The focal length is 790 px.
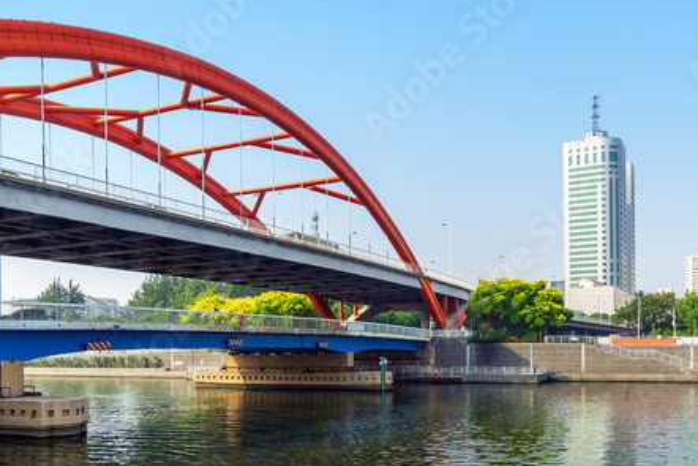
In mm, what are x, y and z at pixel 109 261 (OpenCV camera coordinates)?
(-17859, 2283, 59027)

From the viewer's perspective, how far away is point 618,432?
40.1 meters

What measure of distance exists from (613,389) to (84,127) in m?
51.3

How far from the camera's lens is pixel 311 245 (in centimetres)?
6361

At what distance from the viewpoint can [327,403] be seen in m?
62.2

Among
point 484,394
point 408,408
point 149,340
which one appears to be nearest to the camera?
point 149,340

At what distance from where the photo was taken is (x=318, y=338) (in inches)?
2462

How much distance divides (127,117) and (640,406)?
139 feet

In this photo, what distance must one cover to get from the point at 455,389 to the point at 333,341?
16977 millimetres

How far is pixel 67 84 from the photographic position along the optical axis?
50.6m

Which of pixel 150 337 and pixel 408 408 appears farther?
pixel 408 408

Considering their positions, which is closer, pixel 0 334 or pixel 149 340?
pixel 0 334

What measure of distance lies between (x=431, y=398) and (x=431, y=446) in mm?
29198

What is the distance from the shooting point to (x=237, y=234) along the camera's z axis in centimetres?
5301

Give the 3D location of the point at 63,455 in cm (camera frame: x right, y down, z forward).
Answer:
(-1253, 985, 3399)

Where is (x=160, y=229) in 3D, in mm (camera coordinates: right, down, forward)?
(-10879, -51, 45757)

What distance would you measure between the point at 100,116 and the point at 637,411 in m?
41.8

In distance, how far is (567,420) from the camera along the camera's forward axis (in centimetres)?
4578

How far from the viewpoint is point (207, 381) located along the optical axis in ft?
258

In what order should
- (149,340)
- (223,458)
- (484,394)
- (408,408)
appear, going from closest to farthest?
(223,458) < (149,340) < (408,408) < (484,394)

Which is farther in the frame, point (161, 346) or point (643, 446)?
point (161, 346)

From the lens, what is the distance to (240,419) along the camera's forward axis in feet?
164

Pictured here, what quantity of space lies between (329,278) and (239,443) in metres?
39.7
